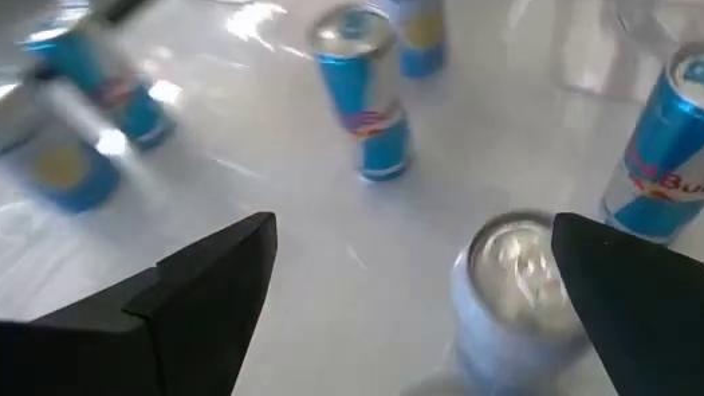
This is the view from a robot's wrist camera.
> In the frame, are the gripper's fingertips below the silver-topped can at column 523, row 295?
No.
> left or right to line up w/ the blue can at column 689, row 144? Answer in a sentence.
Compared with the jaws, the blue can at column 689, row 144 is off to the right.
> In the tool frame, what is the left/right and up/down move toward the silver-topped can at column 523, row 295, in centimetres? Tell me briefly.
Move the gripper 4.7 centimetres right and 5.6 centimetres down.
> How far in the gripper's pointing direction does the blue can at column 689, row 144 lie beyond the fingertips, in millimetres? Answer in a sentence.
The remaining forward travel before the fingers are even with the blue can at column 689, row 144 is 102 millimetres.
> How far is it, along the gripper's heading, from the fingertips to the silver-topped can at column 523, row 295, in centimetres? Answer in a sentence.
The approach-axis offset between the TCP and the silver-topped can at column 523, row 295 is 4.8 centimetres.
